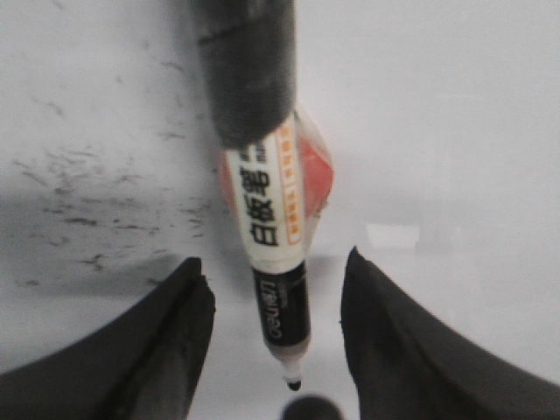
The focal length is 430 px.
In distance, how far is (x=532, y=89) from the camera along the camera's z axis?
4.23 inches

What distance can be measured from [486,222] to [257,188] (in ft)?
0.260

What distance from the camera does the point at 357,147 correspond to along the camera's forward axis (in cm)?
11.6

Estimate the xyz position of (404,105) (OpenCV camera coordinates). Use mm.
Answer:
(31, -22, 109)

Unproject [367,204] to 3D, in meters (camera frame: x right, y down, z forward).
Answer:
(0.025, 0.004, 0.126)

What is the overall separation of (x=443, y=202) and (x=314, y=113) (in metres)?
0.049

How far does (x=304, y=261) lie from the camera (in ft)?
0.357

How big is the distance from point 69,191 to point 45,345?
70mm

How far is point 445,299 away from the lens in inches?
5.93

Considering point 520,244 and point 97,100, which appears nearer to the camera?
point 97,100

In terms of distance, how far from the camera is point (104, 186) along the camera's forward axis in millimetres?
120

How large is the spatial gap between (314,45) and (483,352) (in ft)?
0.236

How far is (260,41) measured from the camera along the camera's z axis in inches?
2.95

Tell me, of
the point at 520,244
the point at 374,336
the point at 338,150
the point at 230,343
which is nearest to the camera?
the point at 374,336

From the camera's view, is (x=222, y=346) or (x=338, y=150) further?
(x=222, y=346)

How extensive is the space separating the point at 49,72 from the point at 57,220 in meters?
0.045

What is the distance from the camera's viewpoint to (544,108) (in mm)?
111

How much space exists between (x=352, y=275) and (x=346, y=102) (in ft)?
0.147

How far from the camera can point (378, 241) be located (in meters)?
0.134

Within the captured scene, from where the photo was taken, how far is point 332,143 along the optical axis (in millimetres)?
115

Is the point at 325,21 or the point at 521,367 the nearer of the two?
the point at 325,21

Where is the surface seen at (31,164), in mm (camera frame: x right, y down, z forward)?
(-66, -7, 115)

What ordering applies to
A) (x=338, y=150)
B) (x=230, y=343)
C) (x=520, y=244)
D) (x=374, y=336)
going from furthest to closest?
(x=230, y=343) → (x=520, y=244) → (x=338, y=150) → (x=374, y=336)
